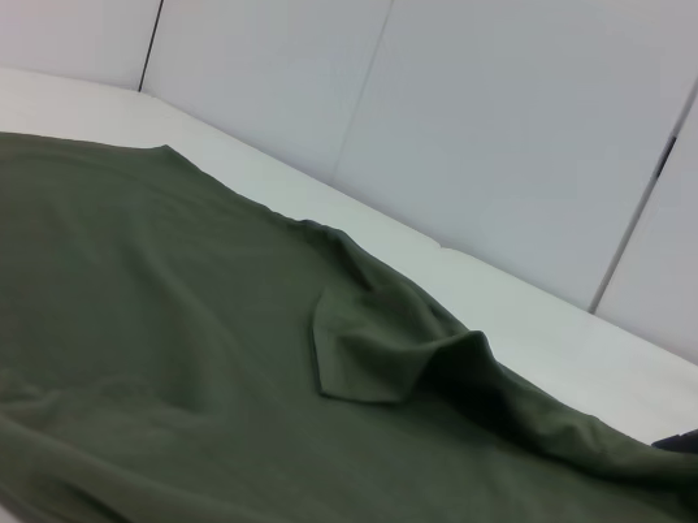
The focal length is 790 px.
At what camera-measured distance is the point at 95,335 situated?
0.421 metres

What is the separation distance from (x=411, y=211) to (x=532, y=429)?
0.575 meters

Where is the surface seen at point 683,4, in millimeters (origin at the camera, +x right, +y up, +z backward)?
(341, 263, -835)

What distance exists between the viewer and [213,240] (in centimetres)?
65.9

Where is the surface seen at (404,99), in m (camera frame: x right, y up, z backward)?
(0.071, 0.208, -1.024)

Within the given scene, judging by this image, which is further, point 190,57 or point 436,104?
point 190,57

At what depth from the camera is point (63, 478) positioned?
0.957 ft

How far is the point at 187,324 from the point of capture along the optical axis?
18.16 inches

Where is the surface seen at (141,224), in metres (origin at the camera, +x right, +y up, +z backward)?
(-0.165, 0.030, -0.626)

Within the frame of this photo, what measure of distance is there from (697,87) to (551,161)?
16.4 centimetres

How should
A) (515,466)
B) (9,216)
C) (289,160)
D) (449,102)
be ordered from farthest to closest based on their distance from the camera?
(289,160) > (449,102) > (9,216) > (515,466)

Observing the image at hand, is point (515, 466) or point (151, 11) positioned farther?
point (151, 11)

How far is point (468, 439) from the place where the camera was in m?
0.469

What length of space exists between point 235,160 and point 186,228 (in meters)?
0.372

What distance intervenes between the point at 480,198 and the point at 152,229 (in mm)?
471

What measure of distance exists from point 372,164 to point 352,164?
31mm

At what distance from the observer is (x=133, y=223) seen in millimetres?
623

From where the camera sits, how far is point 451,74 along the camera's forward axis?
985mm

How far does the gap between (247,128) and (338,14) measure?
215 mm

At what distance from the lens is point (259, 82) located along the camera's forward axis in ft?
3.788

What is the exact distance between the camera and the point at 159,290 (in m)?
0.504

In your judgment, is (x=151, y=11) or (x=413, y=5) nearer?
(x=413, y=5)

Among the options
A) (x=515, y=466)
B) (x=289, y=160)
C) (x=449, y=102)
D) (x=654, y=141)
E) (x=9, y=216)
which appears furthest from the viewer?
(x=289, y=160)
